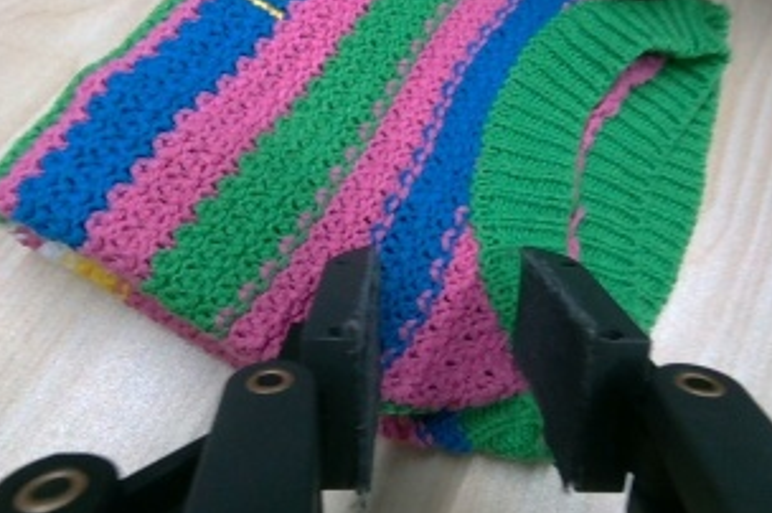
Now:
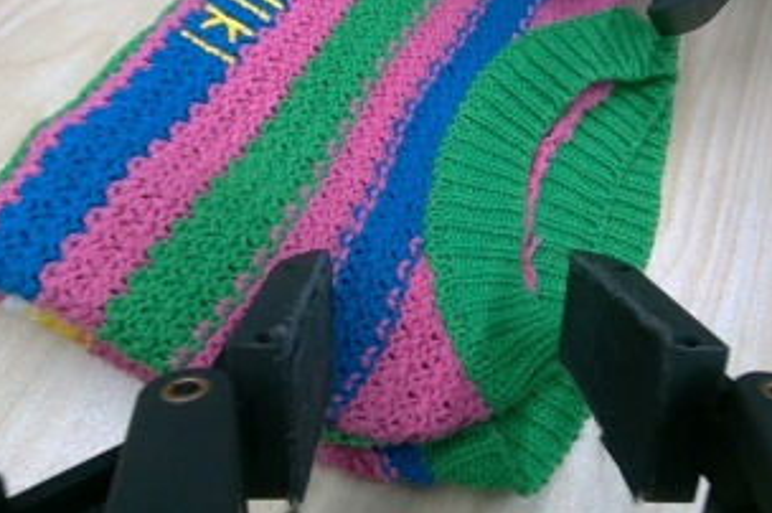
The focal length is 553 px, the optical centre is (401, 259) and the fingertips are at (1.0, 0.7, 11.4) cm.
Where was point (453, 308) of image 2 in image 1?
[498, 281]
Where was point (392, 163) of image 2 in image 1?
[440, 127]
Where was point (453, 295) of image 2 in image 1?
[498, 268]
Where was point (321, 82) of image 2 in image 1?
[369, 42]
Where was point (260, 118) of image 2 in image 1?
[307, 75]
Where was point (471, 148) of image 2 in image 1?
[521, 114]
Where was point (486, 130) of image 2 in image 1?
[537, 96]
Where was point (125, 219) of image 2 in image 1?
[172, 173]
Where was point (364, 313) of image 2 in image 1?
[406, 284]
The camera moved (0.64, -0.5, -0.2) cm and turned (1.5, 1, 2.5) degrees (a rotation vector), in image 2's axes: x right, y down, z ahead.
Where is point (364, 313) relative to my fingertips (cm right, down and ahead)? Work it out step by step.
Match in image 1: (406, 284)
Lens distortion: small
With the camera's turn undone = (406, 284) rotated by (-1.5, -1, -2.5) degrees = (398, 298)
Shift in x = 398 - 364 = 34 px
Pixels from centre = 398 - 401 = -3 px
Depth = (focal length * move right - pixels from centre * move ahead) / shift = (553 * 0.64 - (-3) * (-0.2)) / 34 = (353.92 - 0.6) / 34 = 353.32 / 34 = 10.4 cm
Right of the camera = (x - centre x) * depth / focal length = (364 - 401) * 10.4 / 553 = -0.7 cm
Down from the camera = (y - centre y) * depth / focal length = (313 - 259) * 10.4 / 553 = 1.0 cm
Offset = (right, down, depth) - fingertips = (-0.7, 1.0, 10.4) - (1.0, 0.7, 11.4) = (-1.7, 0.3, -1.0) cm
Is that point where the fingertips would close? yes
